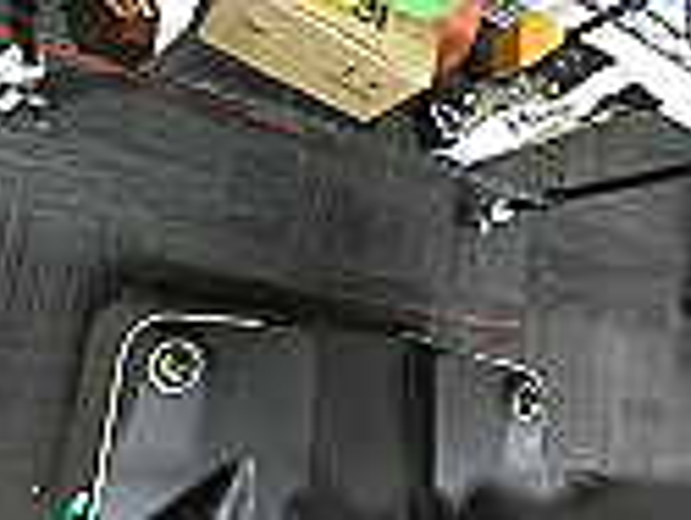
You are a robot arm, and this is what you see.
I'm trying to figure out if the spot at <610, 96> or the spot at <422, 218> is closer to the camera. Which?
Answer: the spot at <610, 96>
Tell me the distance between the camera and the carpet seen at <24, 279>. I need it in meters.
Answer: 0.665 metres
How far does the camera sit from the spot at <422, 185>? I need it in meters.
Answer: 1.085 metres
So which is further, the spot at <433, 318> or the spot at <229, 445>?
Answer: the spot at <433, 318>
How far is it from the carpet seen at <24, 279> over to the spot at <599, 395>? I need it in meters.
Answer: 1.365 metres
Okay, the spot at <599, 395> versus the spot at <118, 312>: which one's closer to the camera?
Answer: the spot at <118, 312>
